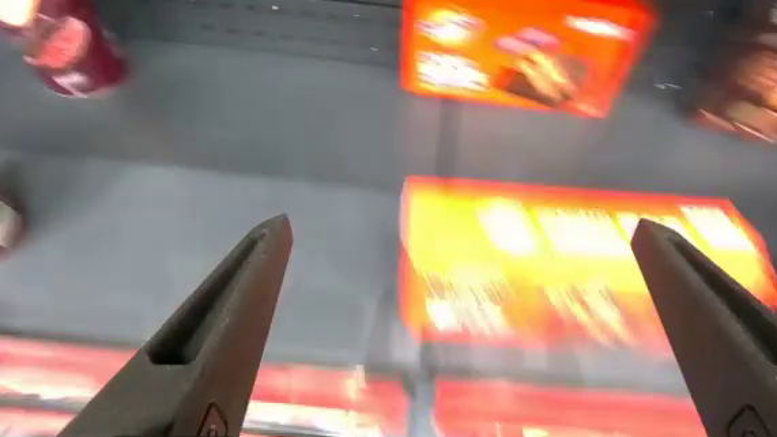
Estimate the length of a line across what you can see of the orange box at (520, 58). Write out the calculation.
True span ≈ 22.8 cm
Endpoints: (402, 58), (636, 58)
Apparent span = 636 − 402 = 234 px
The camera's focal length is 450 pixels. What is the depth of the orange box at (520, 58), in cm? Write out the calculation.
Depth = focal length × true span / apparent span = 450 × 22.8 / 234 = 43.8 cm
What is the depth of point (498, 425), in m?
0.29
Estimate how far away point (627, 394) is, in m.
0.30
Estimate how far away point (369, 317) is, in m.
0.32
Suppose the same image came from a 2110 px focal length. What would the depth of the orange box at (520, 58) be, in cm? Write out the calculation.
Depth = focal length × true span / apparent span = 2110 × 22.8 / 234 = 205.6 cm
